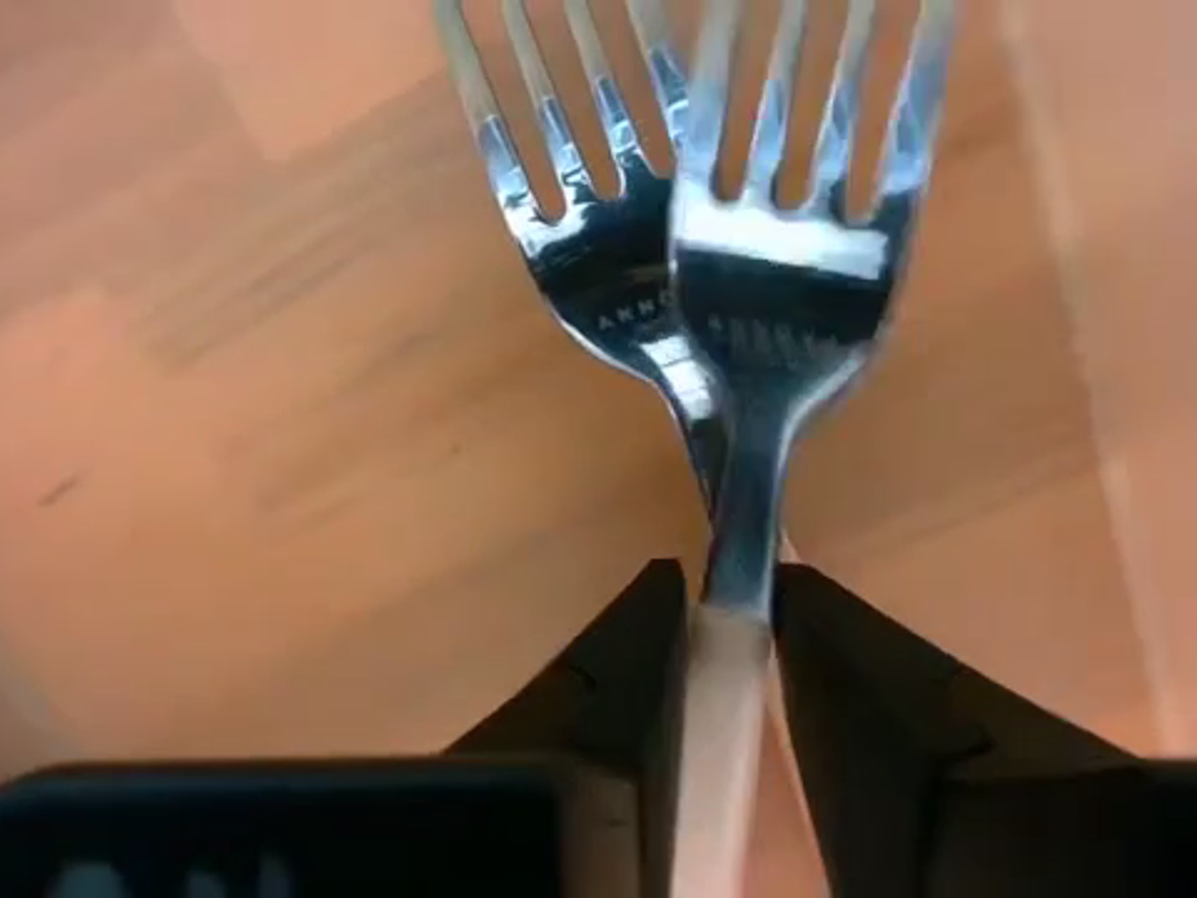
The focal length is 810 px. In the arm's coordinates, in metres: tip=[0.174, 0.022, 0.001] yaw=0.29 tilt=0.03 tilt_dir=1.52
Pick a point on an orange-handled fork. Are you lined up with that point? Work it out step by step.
Orange-handled fork: pixel (786, 275)
Where the gripper would land: (731, 597)
Offset right in the picture ≈ 0.005 m
Offset up in the picture ≈ 0.042 m
Picture right, in the arm's axes = (cos(yaw), sin(yaw)) = (cos(0.29), sin(0.29)) = (0.958, 0.286)
Picture up, in the arm's axes = (-sin(yaw), cos(yaw)) = (-0.286, 0.958)
Move = offset right × picture right + offset up × picture up = 0.005 × (0.958, 0.286) + 0.042 × (-0.286, 0.958) = (-0.007, 0.042) m
New position = tip + move = (0.174, 0.022) + (-0.007, 0.042) = (0.167, 0.064) m
Length of the move = √((-0.007)² + 0.042²) = 0.043 m
Lined up (within 0.02 m)? 0.043 ≥ 0.02, so no
